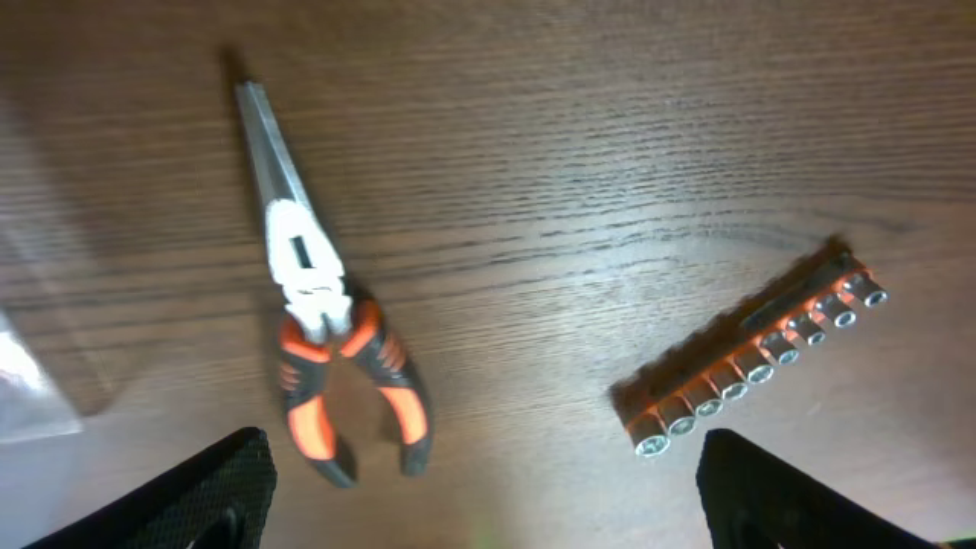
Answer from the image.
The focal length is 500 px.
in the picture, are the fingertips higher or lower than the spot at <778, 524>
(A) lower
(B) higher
B
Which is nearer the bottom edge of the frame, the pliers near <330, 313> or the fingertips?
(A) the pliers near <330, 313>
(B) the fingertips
B
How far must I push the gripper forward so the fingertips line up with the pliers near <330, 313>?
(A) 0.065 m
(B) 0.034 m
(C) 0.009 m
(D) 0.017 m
A
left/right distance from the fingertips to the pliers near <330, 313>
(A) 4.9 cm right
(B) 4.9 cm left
B
